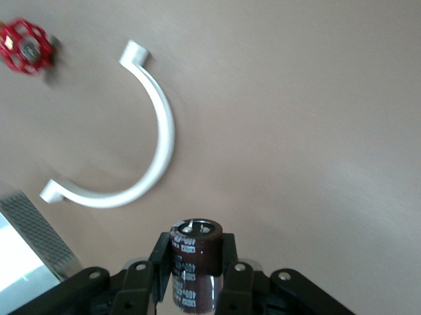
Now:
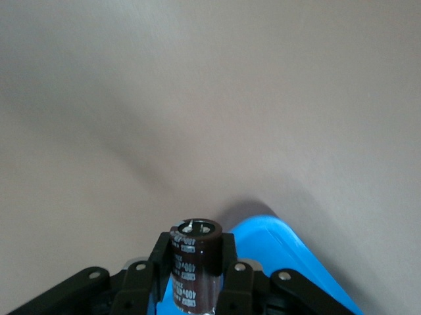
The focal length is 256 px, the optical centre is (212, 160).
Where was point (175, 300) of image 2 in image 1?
moved
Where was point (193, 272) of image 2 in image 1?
moved
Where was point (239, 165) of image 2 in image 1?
out of view
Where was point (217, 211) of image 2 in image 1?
out of view
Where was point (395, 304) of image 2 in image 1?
out of view
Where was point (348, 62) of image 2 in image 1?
out of view
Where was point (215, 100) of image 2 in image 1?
[383, 270]
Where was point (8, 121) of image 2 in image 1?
hidden
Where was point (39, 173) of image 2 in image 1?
out of view
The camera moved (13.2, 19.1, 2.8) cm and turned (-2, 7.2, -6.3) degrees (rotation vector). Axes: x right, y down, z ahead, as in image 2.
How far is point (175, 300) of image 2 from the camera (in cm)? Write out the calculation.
Same point in image 1: it moved, so can't triangulate
Estimated depth ≈ 13.9 cm
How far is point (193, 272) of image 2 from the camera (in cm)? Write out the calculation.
Same point in image 1: it moved, so can't triangulate
Estimated depth ≈ 13.0 cm
